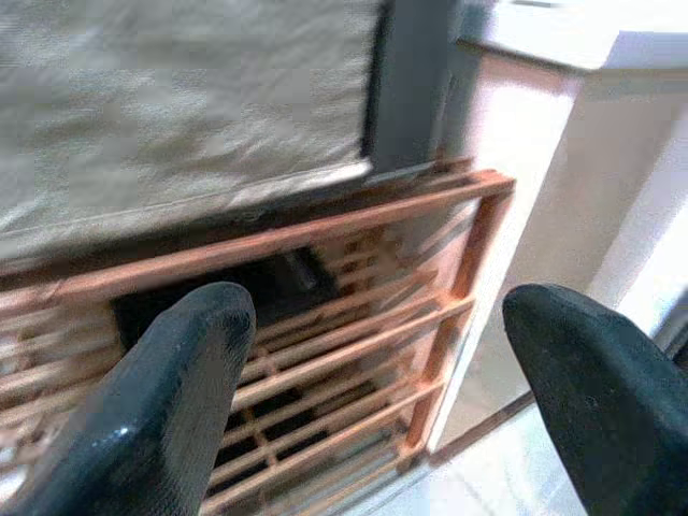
When point (214, 333) and point (510, 233) are compared by camera distance, the farther is point (510, 233).
When point (443, 85) and point (367, 463) are compared by camera distance, the farther is point (367, 463).
When point (335, 23) and point (316, 142) are compared by camera distance, the farther is point (316, 142).
The camera sees point (384, 41) at a depth of thirty-five centimetres.
Point (335, 23) and point (443, 85) are sixteen centimetres apart.
The 3D distance between point (316, 142) and point (214, 333) comes to thirty centimetres.
